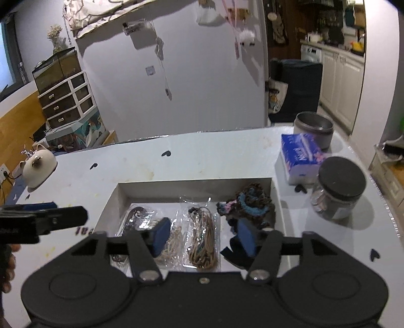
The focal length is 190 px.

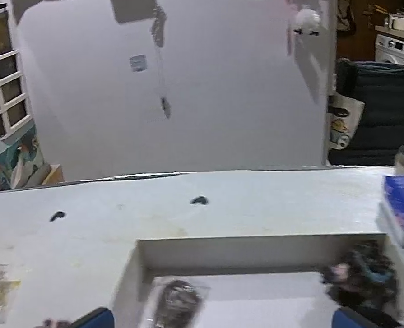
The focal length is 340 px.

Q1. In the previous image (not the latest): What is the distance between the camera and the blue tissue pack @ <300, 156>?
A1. roughly 34.0 cm

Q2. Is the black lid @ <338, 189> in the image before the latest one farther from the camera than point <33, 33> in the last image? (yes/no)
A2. no

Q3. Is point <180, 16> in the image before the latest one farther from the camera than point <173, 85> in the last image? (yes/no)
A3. no

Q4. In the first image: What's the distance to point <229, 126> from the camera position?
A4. roughly 121.1 cm

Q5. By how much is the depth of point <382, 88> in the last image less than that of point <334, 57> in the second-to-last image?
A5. 25.5 cm

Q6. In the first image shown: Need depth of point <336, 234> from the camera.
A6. roughly 26.5 cm

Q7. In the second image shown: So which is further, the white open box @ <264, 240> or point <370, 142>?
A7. point <370, 142>

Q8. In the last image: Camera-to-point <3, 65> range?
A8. roughly 103.1 cm

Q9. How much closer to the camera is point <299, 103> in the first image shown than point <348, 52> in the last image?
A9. 188.1 cm

